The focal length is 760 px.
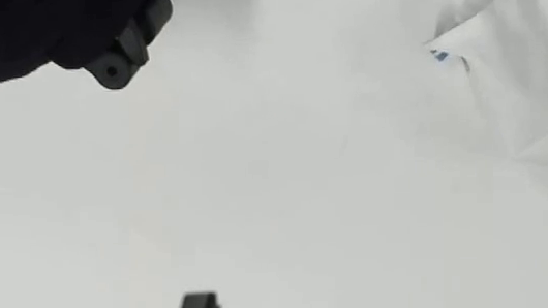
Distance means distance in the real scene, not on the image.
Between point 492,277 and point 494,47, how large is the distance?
26.3 centimetres

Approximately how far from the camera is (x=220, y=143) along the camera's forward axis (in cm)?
72.7

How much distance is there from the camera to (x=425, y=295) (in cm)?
76.6

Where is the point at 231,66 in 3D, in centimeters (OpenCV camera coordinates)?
(-3.8, -7.7, 69.5)

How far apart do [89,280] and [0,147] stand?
0.167 m

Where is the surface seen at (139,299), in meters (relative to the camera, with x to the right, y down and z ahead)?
(-0.147, 0.158, 0.815)

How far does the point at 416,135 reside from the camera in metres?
0.696

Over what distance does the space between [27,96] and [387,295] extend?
408 millimetres

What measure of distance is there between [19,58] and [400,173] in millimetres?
380

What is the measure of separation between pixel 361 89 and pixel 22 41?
326mm

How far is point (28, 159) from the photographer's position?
0.768 m

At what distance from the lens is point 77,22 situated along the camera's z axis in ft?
1.460

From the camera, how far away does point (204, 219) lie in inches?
30.03

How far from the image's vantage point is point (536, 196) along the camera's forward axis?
0.706m

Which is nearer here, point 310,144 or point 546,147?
point 546,147

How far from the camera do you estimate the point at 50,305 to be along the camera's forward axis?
0.834 m

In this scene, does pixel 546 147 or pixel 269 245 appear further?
pixel 269 245

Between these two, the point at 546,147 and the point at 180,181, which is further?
the point at 180,181

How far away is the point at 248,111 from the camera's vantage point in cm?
71.0

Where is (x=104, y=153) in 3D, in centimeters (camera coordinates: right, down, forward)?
(-16.6, 0.0, 75.1)

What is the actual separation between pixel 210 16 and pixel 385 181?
22.0 cm
